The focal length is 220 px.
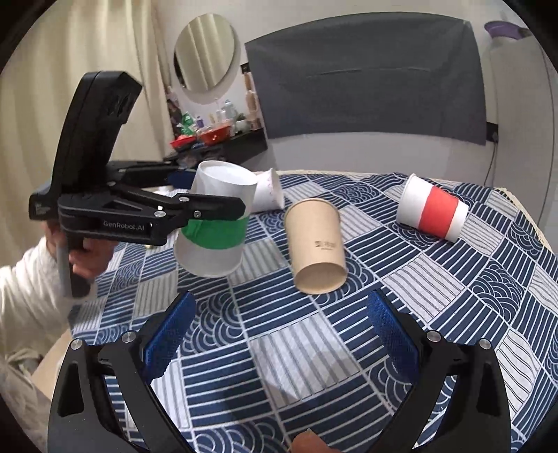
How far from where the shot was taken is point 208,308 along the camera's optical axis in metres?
0.220

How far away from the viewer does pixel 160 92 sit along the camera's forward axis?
1090mm

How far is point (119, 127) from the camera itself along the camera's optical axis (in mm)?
122

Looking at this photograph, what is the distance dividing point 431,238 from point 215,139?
0.981m

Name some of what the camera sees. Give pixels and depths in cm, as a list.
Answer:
- brown cup [316,244]: 19.1 cm
- green-banded cup [213,233]: 16.9 cm
- desk [453,289]: 16.2 cm

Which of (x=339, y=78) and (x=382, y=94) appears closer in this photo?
(x=382, y=94)

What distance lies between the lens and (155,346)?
65 mm

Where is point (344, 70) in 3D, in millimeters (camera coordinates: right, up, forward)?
(294, 719, 724)

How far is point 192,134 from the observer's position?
1271 millimetres

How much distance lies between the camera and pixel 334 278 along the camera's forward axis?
19.4 cm

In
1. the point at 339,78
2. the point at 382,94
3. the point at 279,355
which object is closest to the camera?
the point at 279,355

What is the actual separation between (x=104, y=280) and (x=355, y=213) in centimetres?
46.3

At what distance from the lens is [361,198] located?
359 millimetres

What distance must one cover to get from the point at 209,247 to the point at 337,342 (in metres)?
0.136

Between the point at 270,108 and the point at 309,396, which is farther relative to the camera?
the point at 270,108

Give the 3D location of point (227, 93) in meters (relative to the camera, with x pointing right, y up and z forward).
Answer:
(-0.304, 0.834, 1.071)

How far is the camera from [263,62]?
34.22 inches

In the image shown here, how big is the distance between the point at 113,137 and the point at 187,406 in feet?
0.753
